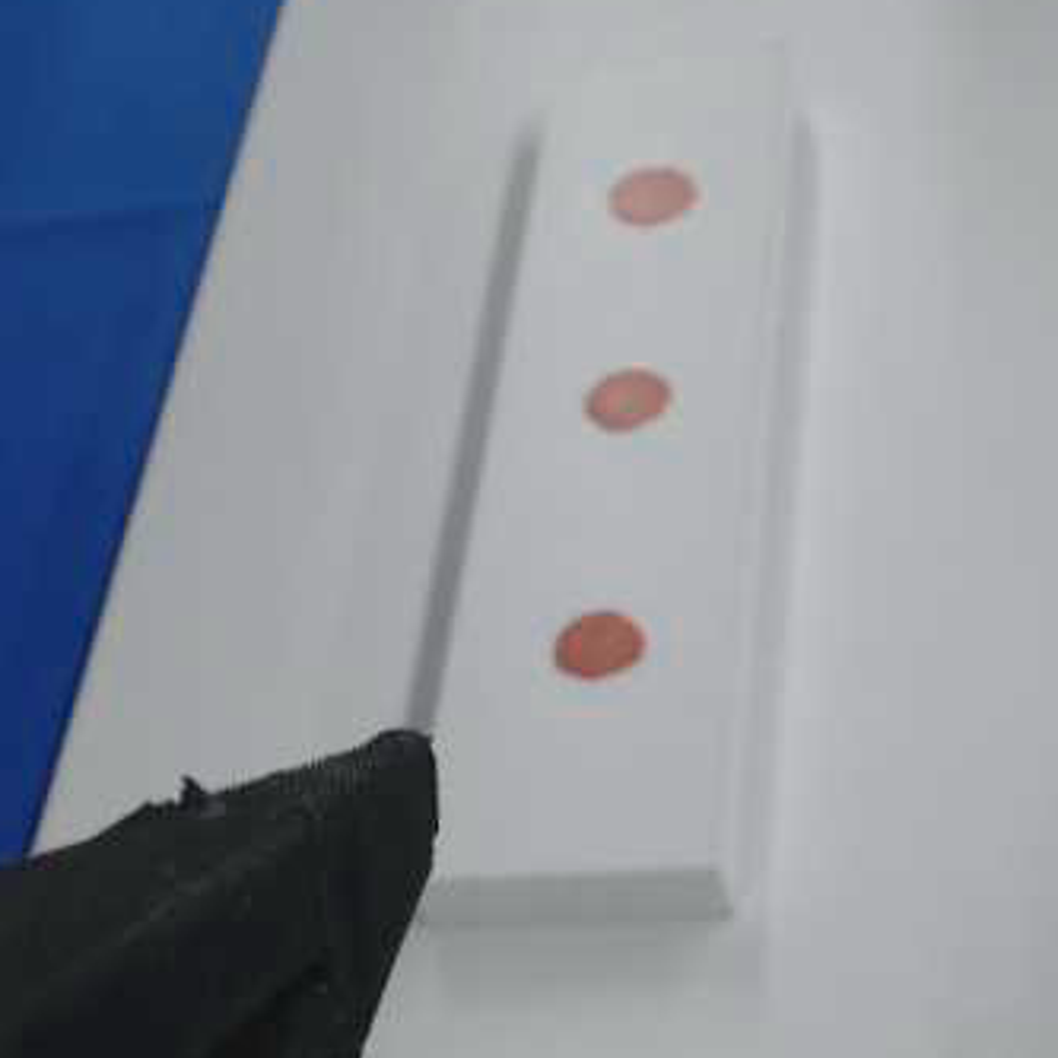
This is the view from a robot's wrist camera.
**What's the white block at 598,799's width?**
approx. 6.2 centimeters

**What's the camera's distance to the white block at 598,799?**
approx. 35.7 centimeters

